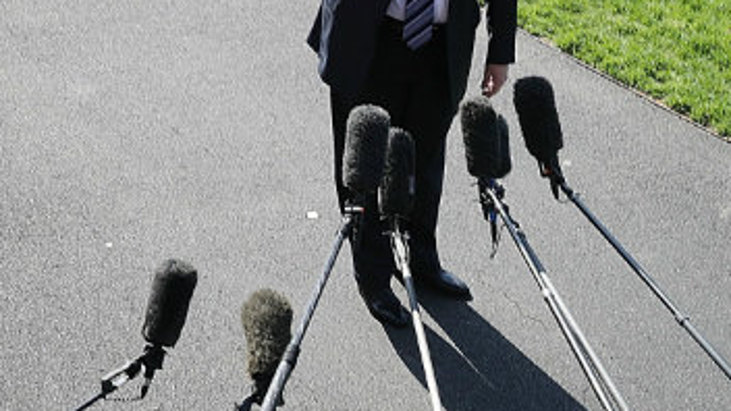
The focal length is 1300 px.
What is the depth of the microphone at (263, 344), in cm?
411.3
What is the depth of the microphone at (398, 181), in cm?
475.8
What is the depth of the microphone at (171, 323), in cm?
398.0
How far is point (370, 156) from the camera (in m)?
4.36
